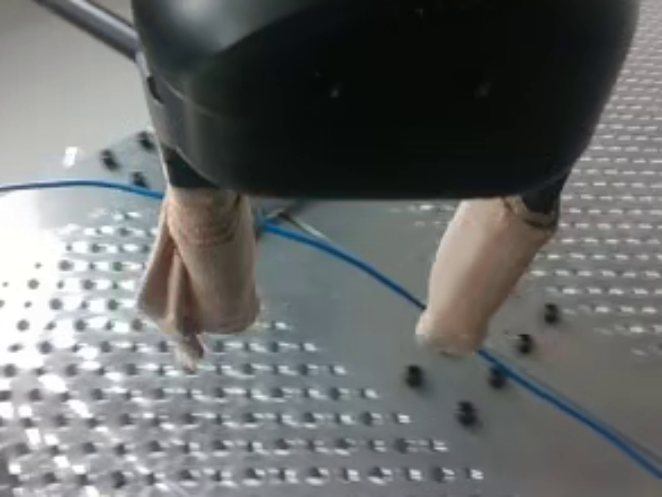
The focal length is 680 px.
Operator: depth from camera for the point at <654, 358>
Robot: 37.4 cm
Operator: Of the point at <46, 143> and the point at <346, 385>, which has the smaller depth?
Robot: The point at <346, 385>
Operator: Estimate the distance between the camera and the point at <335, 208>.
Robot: 43.2 cm
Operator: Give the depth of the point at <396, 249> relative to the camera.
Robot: 41.4 cm
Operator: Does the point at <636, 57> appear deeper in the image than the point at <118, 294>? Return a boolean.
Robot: True
